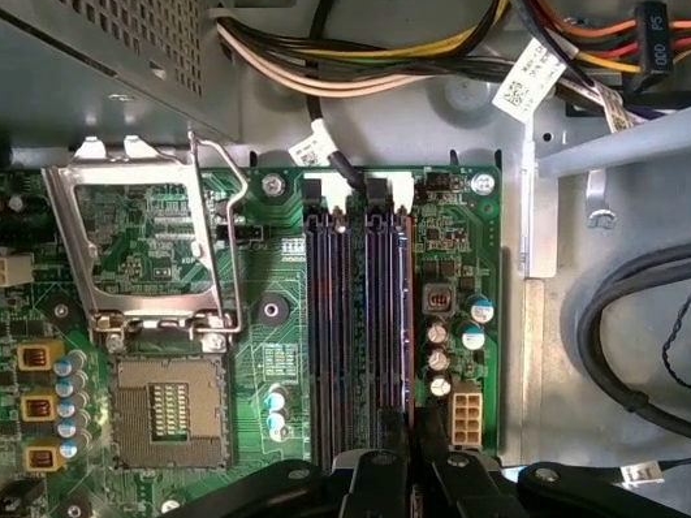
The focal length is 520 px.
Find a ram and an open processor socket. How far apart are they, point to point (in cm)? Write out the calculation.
Ram: pixel (402, 337), depth ≈ 16.8 cm
Open processor socket: pixel (167, 408), depth ≈ 18.3 cm
Gap across the image ≈ 8.8 cm
Depth gap = 18.3 - 16.8 = 1.5 cm
Distance = sqrt(gap across the image^2 + depth gap^2) = sqrt(8.8^2 + 1.5^2) = 8.9 cm
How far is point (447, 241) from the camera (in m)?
0.18
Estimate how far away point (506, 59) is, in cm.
17.4
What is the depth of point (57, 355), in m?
0.18
